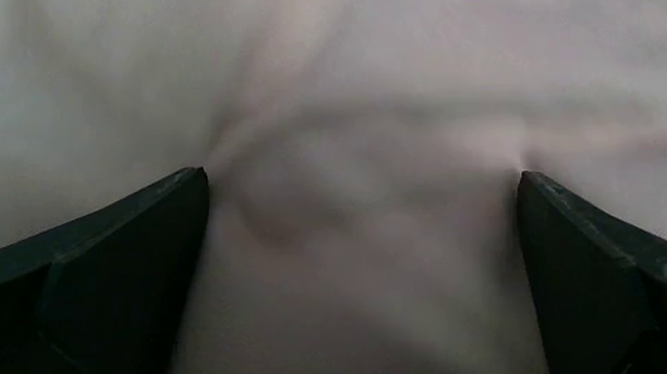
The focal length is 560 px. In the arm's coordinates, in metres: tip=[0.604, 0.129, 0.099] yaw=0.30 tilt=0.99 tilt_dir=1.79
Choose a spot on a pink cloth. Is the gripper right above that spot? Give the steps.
Pink cloth: pixel (375, 45)
Going straight down, the gripper lands at: (359, 183)
Offset right in the image ~ 0.002 m
Offset up in the image ~ 0.033 m
Image right, in the arm's axes = (cos(yaw), sin(yaw)) = (cos(0.30), sin(0.30)) = (0.955, 0.296)
Image up, in the arm's axes = (-sin(yaw), cos(yaw)) = (-0.296, 0.955)
Move = offset right * image right + offset up * image up = 0.002 * (0.955, 0.296) + 0.033 * (-0.296, 0.955) = (-0.008, 0.032) m
Target = tip + move = (0.604, 0.129) + (-0.008, 0.032) = (0.596, 0.161) m
Length of the move = sqrt((-0.008)**2 + 0.032**2) = 0.033 m
Lined up (within 0.02 m)? 0.033 >= 0.02, so no
